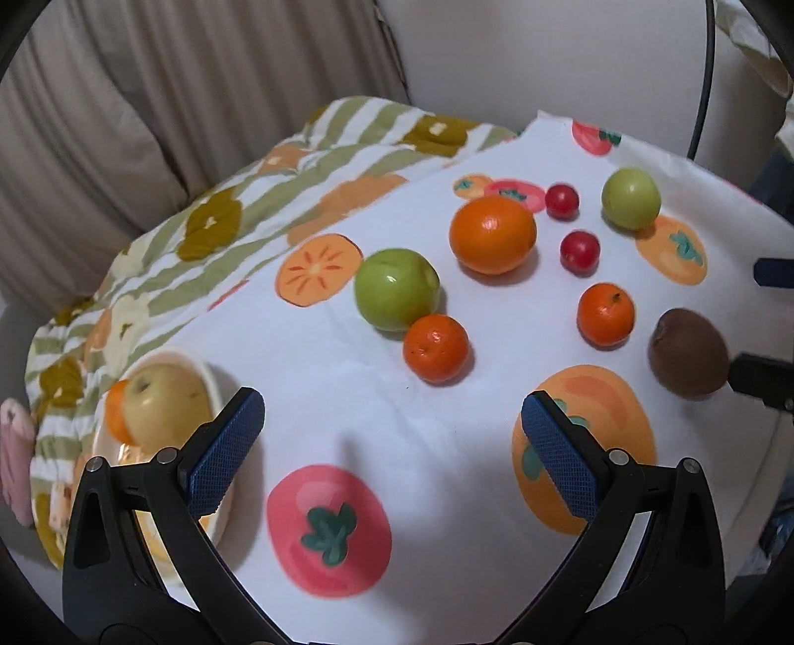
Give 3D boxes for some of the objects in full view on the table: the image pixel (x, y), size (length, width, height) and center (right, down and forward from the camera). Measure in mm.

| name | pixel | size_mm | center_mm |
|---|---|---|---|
| large orange fruit | [606, 315] | [37, 29, 30] | [123, 2, 152] |
| large orange fruit | [436, 347] | [32, 31, 31] | [23, 19, 168] |
| large orange fruit | [494, 234] | [56, 41, 47] | [65, -50, 193] |
| small red fruit | [580, 250] | [29, 25, 24] | [131, -46, 186] |

